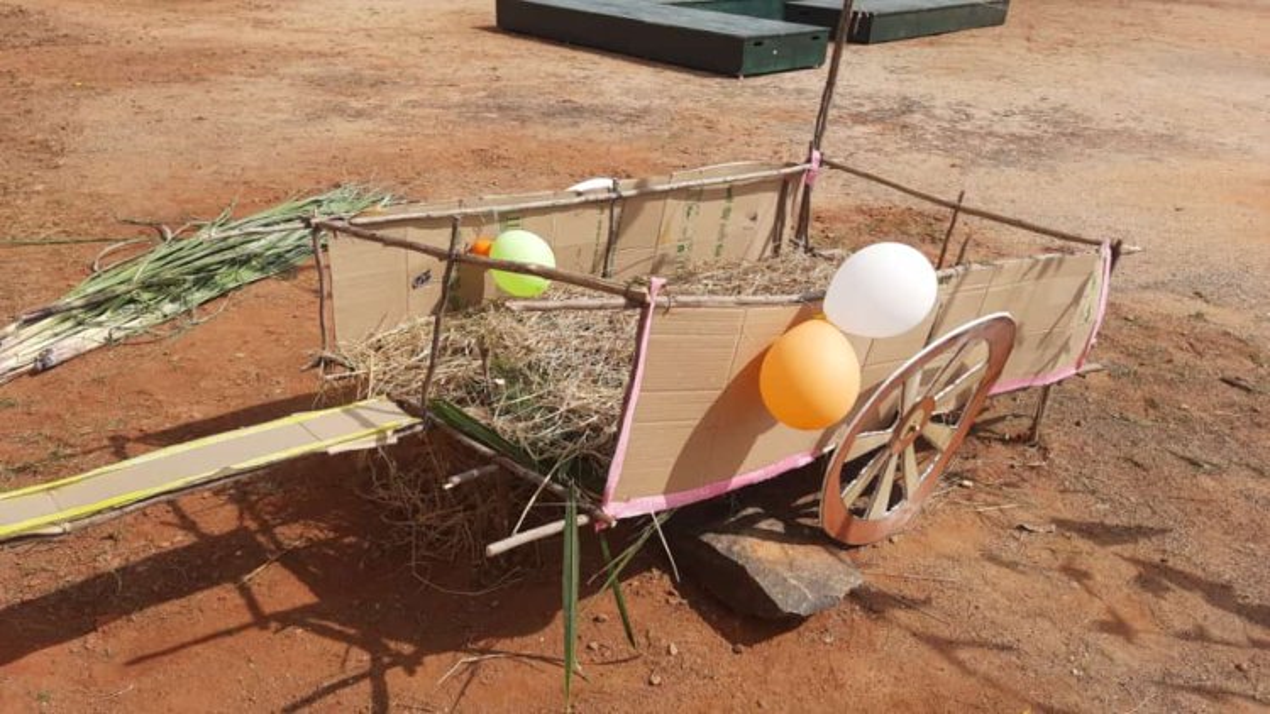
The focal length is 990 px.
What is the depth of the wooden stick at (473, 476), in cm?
329.5
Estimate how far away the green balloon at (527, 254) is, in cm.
429.7
